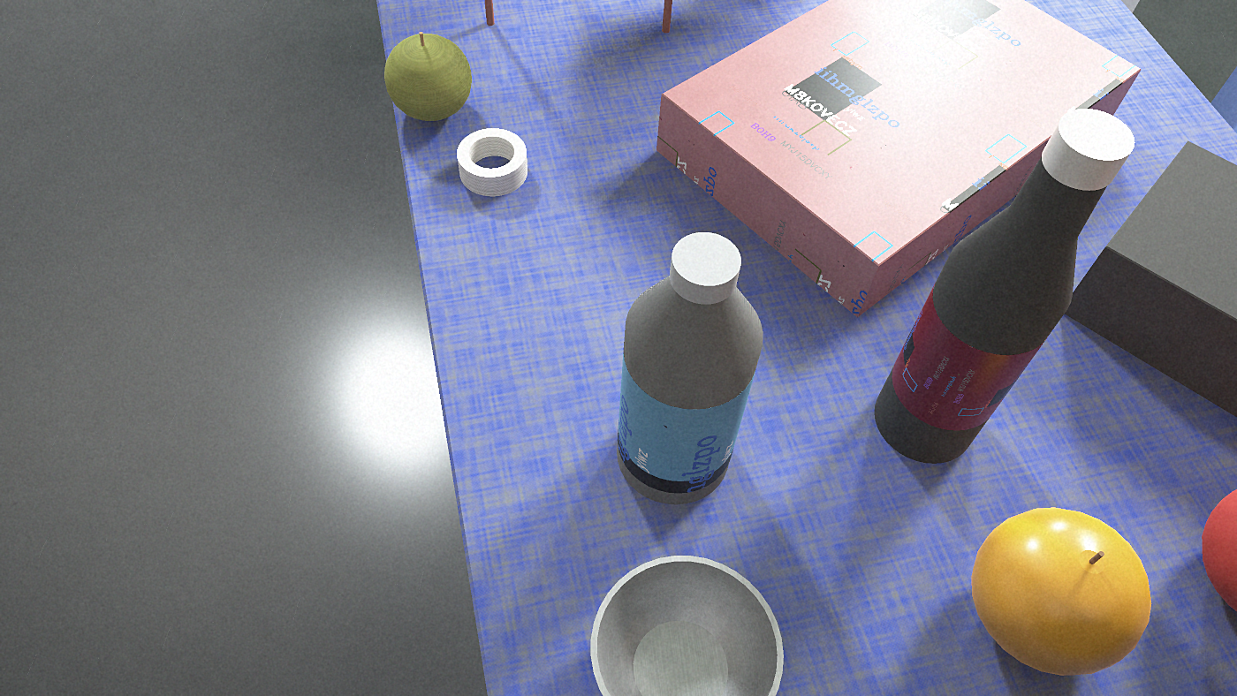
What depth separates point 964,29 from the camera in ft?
2.291

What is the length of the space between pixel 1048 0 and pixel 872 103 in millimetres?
288

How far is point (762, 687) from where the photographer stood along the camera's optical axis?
0.452 meters

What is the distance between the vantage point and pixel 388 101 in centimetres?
182.0

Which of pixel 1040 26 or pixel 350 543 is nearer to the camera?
pixel 1040 26

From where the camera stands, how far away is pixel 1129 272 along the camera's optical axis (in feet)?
1.853

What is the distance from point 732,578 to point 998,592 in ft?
0.422

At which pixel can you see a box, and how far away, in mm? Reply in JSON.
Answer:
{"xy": [883, 129], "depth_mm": 634}

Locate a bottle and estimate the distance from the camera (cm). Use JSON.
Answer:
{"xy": [999, 296], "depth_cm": 43.3}

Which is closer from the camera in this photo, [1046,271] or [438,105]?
[1046,271]

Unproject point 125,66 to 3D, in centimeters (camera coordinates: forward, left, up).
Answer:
(185.0, 97.5, 55.6)

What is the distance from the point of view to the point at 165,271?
1.567 m

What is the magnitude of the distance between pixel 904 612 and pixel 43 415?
1362 millimetres

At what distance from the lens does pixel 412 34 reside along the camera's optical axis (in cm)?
75.8

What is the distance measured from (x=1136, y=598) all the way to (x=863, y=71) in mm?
395

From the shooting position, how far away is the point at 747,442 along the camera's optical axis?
55.7 cm

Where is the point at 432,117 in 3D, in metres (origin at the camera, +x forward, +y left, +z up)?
(0.681, 0.135, 0.167)

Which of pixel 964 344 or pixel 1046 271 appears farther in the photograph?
pixel 964 344

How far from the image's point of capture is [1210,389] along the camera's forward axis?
22.71 inches
